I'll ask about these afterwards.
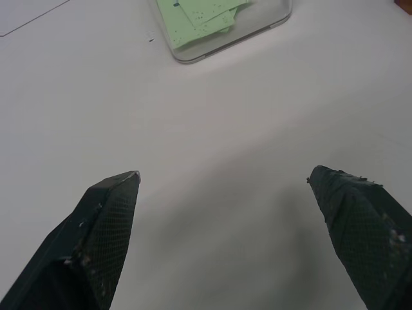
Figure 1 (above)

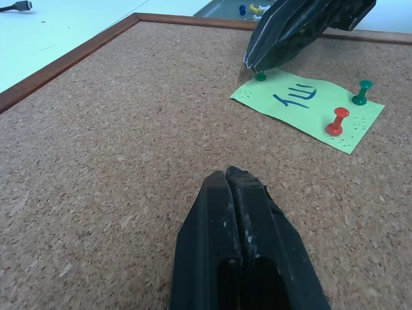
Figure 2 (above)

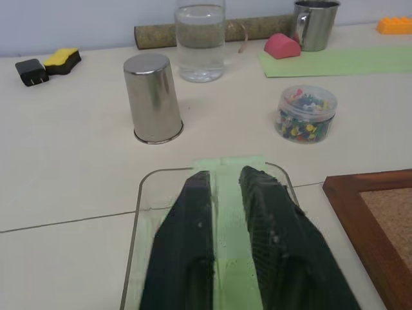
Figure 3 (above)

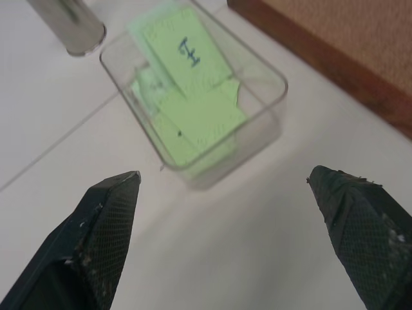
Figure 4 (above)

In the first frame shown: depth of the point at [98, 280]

2.5in

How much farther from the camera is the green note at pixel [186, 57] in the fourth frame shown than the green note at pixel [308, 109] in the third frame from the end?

4.0in

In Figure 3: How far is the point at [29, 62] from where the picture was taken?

17.1in

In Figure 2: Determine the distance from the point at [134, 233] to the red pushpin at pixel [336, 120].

4.3in

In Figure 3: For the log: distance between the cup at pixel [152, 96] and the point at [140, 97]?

0.5in

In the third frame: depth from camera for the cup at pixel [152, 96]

10.5in

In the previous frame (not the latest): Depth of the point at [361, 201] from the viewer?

8.3in

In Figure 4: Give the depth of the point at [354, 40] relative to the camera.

8.4in

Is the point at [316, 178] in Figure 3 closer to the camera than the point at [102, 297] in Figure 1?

no

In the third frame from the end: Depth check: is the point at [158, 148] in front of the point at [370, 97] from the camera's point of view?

yes

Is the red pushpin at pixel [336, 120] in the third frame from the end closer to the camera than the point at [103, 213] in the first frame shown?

no

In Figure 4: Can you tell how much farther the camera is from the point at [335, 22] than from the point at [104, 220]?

6.2in

